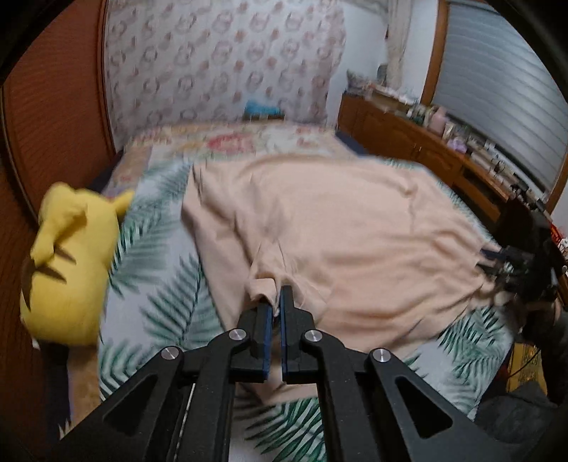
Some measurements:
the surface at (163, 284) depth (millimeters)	185
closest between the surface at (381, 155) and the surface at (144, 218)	surface at (144, 218)
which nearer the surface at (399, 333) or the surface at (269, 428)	surface at (269, 428)
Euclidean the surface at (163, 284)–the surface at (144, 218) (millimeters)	110
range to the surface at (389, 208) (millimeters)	306
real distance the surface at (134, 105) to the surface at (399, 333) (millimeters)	2323
